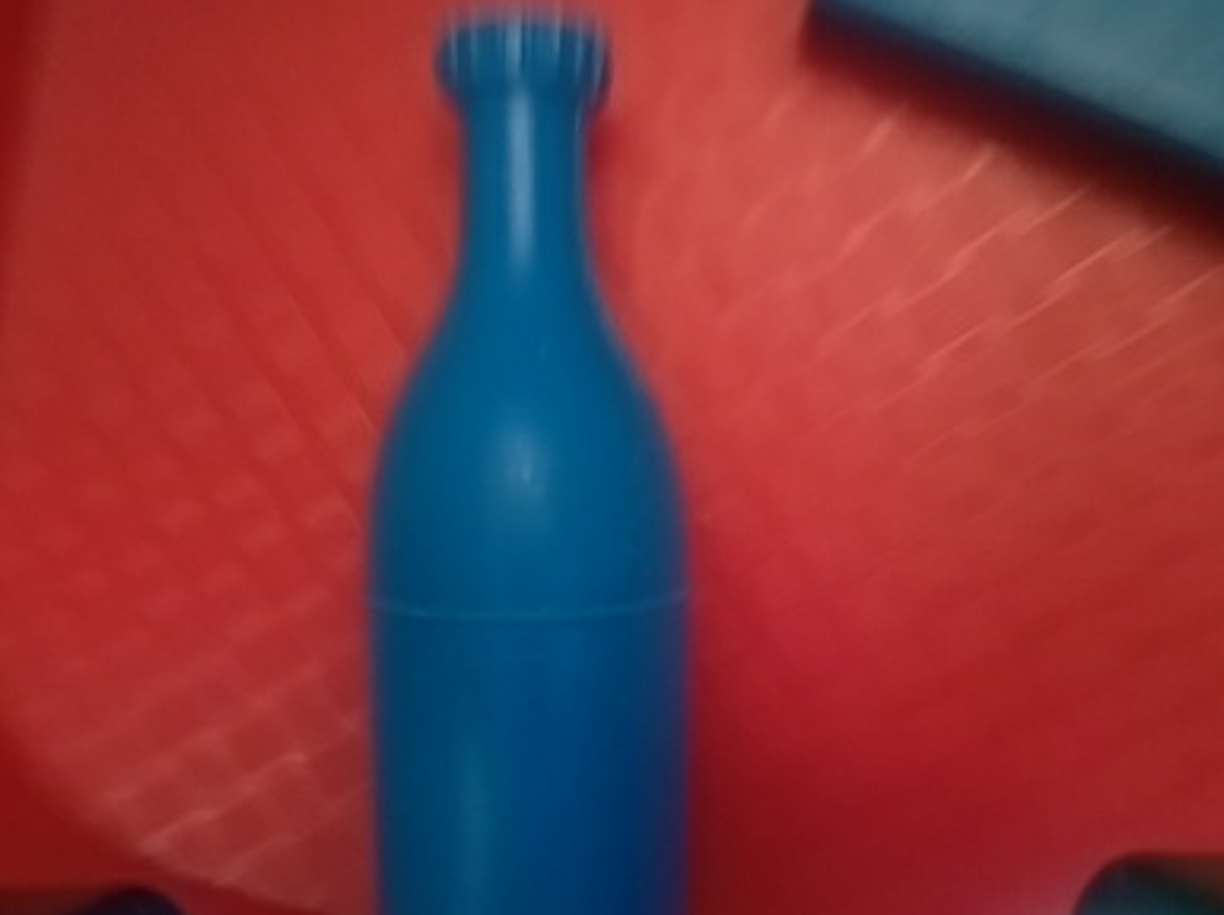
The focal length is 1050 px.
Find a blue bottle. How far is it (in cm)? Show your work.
Position in the image: (532, 725)
Opposite edges: (370, 575), (685, 575)
Span in pixels = 685 - 370 = 315 px
Physical span ≈ 3.7 cm
Distance = focal length · physical span / span in pixels = 1050 · 3.7 / 315 = 12.3 cm
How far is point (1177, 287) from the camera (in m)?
0.13
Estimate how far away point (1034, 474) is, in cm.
13.1
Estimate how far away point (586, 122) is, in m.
0.12
